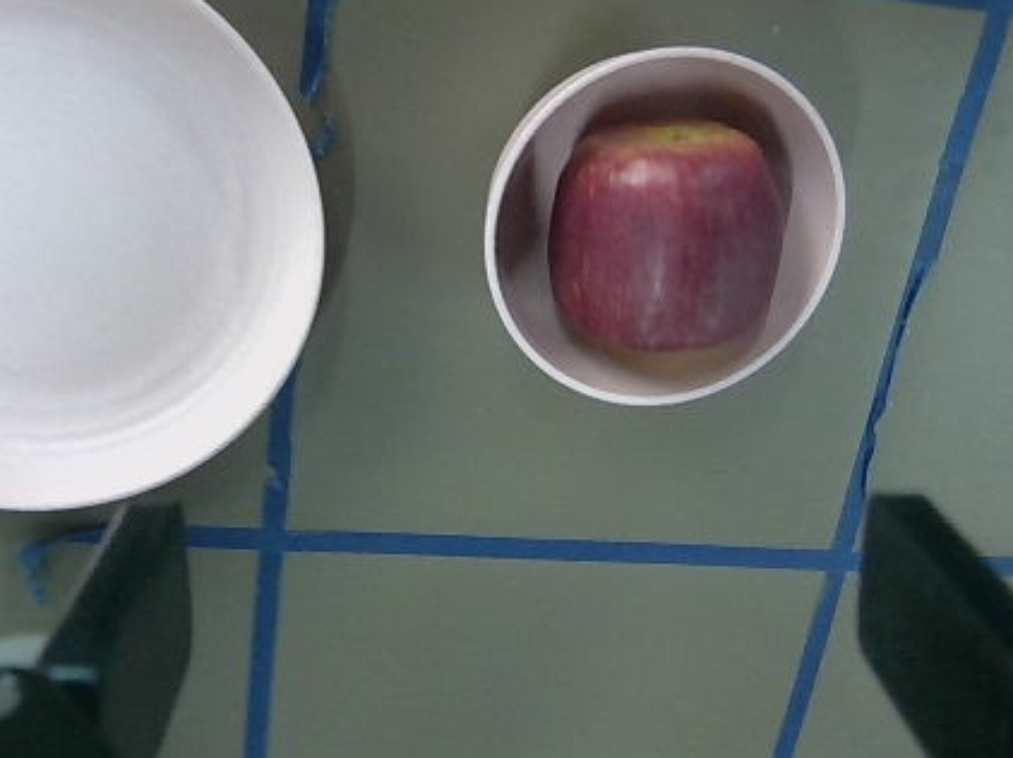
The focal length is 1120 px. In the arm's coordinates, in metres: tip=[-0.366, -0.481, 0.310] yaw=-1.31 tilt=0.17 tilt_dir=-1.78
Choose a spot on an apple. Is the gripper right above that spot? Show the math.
Apple: pixel (668, 209)
Spot straight below the gripper: (381, 174)
Error right in the picture ≈ 0.083 m
Error up in the picture ≈ -0.002 m
Picture right, in the arm's axes = (cos(yaw), sin(yaw)) = (cos(-1.31), sin(-1.31)) = (0.258, -0.966)
Picture up, in the arm's axes = (-sin(yaw), cos(yaw)) = (0.966, 0.258)
Move = error right · picture right + error up · picture up = 0.083 · (0.258, -0.966) + (-0.002) · (0.966, 0.258) = (0.019, -0.081) m
New position = tip + move = (-0.366, -0.481) + (0.019, -0.081) = (-0.347, -0.562) m
Distance to move = √(0.019² + (-0.081)²) = 0.083 m
Lined up (within 0.02 m)? 0.083 ≥ 0.02, so no
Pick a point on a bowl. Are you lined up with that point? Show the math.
Bowl: pixel (663, 82)
Spot straight below the gripper: (381, 174)
Error right in the picture ≈ 0.095 m
Error up in the picture ≈ 0.031 m
Picture right, in the arm's axes = (cos(yaw), sin(yaw)) = (cos(-1.31), sin(-1.31)) = (0.258, -0.966)
Picture up, in the arm's axes = (-sin(yaw), cos(yaw)) = (0.966, 0.258)
Move = error right · picture right + error up · picture up = 0.095 · (0.258, -0.966) + 0.031 · (0.966, 0.258) = (0.054, -0.084) m
New position = tip + move = (-0.366, -0.481) + (0.054, -0.084) = (-0.312, -0.565) m
Distance to move = √(0.054² + (-0.084)²) = 0.100 m
Lined up (within 0.02 m)? 0.100 ≥ 0.02, so no
